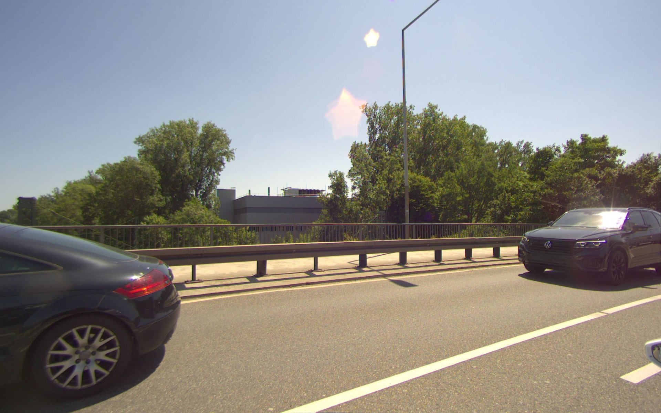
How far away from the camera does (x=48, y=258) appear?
11.2 feet

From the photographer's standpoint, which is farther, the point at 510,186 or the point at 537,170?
the point at 510,186

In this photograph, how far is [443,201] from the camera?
43846 millimetres

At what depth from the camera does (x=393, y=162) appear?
46267mm

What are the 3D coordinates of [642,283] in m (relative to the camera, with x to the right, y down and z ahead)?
(6.59, 1.53, 7.20)

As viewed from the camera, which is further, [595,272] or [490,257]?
[490,257]

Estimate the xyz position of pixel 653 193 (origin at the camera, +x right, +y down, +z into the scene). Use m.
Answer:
(23.86, -1.12, 25.20)

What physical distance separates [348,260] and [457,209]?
1492 inches

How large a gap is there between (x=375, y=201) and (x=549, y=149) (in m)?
20.7

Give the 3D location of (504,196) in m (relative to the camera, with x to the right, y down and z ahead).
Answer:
(19.19, -1.36, 37.95)

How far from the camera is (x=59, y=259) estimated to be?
11.2ft

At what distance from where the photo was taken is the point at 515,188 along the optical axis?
37155 mm

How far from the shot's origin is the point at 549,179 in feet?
97.4

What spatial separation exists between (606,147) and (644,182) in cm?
543

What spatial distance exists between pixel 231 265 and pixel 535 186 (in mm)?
28067

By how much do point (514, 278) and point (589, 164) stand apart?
2846cm

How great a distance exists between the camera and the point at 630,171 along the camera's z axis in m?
25.2

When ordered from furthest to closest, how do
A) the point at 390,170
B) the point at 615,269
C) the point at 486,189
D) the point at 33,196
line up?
the point at 390,170, the point at 486,189, the point at 33,196, the point at 615,269

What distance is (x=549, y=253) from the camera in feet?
26.4

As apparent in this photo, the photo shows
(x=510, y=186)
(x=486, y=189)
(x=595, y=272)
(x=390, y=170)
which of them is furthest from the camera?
(x=390, y=170)

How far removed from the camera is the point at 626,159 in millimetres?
28531

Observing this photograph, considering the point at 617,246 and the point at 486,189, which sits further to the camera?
the point at 486,189

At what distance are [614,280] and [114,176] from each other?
293ft
